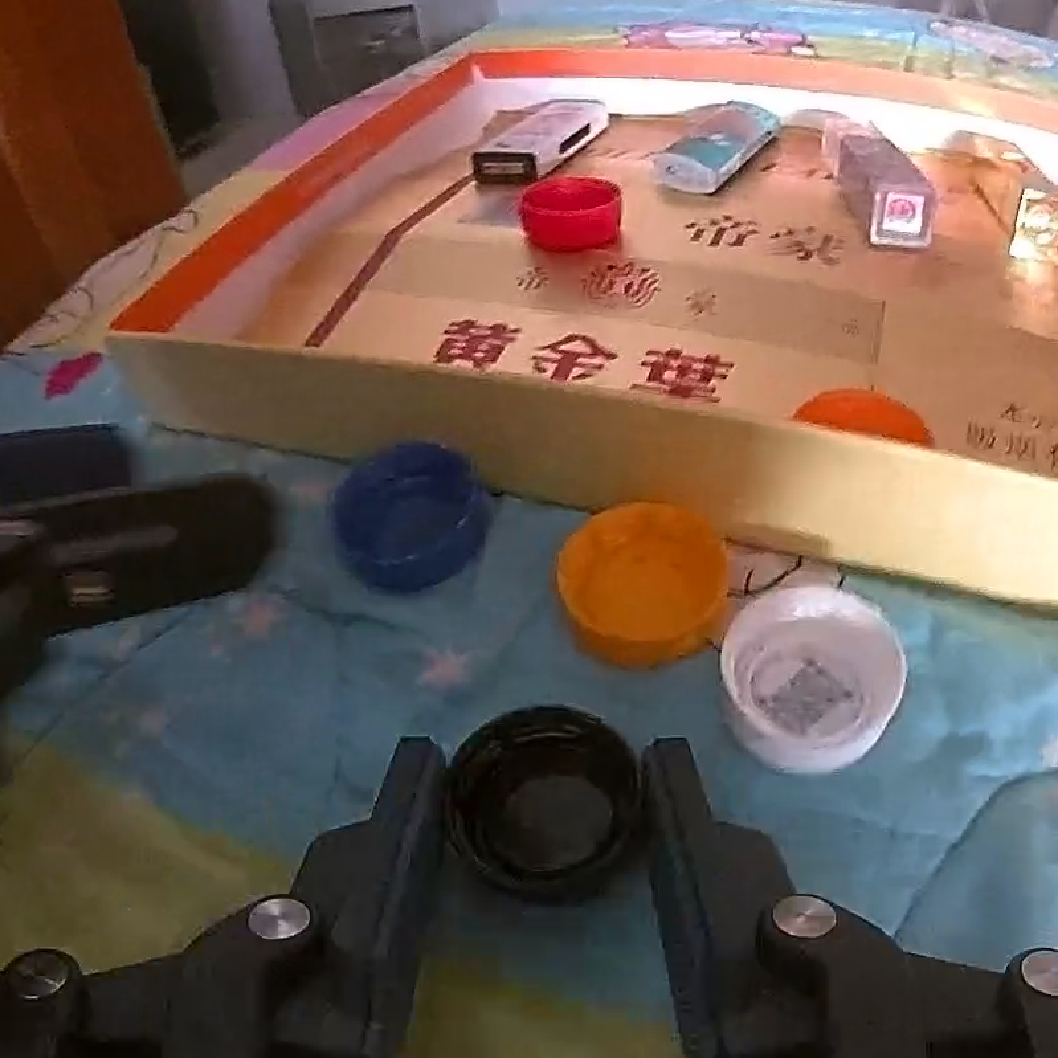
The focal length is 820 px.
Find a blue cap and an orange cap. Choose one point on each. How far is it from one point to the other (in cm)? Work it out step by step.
Blue cap: pixel (409, 515), depth ≈ 16.5 cm
Orange cap: pixel (641, 581), depth ≈ 14.6 cm
Difference in the image plane ≈ 4.7 cm
Depth difference = 16.5 - 14.6 = 1.9 cm
Total distance = sqrt(difference in the image plane^2 + depth difference^2) = sqrt(4.7^2 + 1.9^2) = 5.1 cm
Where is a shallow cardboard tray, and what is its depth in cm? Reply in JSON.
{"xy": [830, 493], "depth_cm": 13.7}
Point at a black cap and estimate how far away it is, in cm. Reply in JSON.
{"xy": [546, 817], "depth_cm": 12.2}
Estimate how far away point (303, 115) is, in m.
2.175
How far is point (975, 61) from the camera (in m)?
0.376
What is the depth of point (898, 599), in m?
0.142
